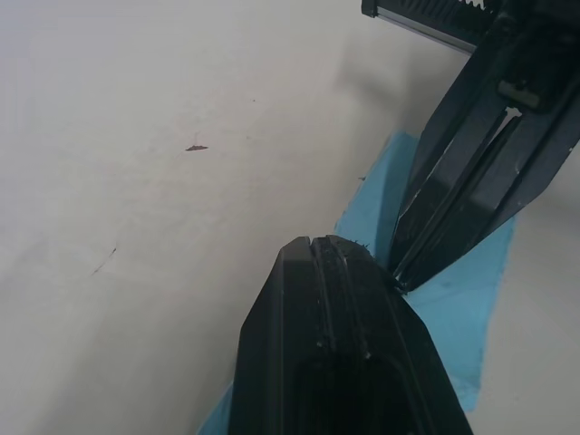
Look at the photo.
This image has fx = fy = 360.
what's the real distance the point at <255, 236> to the point at <206, 307>
Answer in a sentence. The 3D distance between the point at <255, 236> and the point at <206, 307> comes to 27 mm.
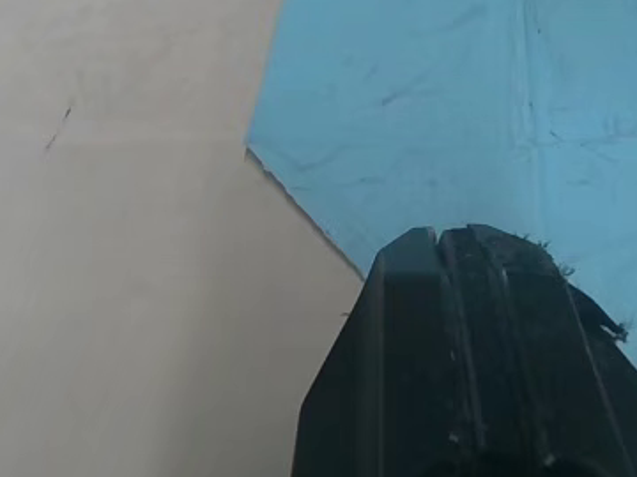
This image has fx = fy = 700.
what's the real distance the point at <611, 82> to the point at <41, 11>
Answer in a sentence. The 3D distance between the point at <611, 82> and the point at <41, 11> comes to 119 mm.
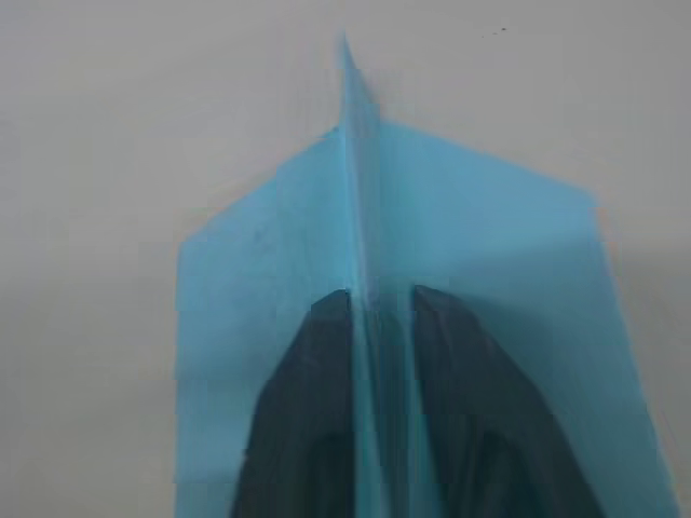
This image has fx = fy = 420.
what's the real distance the point at <356, 116> to the point at <235, 340>
Answer in a sentence. The 3D distance between the point at <356, 116> and the point at <235, 340> comes to 67 mm.
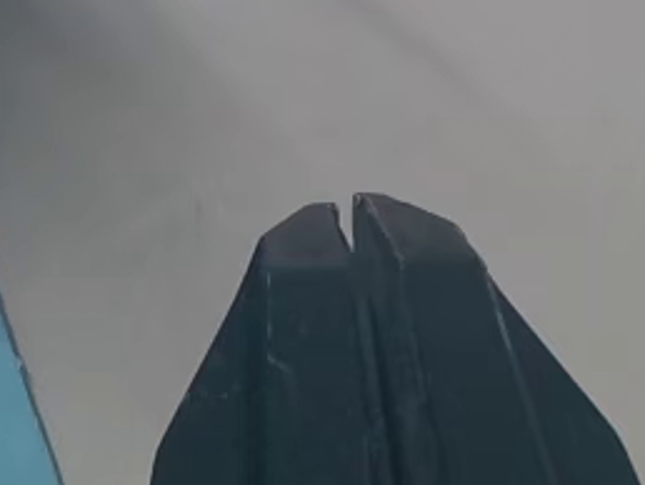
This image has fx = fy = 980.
what's the real distance the point at <51, 253> to the point at <283, 386>
Answer in a sentence. The 3D distance between the point at <51, 253> and the point at <283, 386> comes to 148 mm.
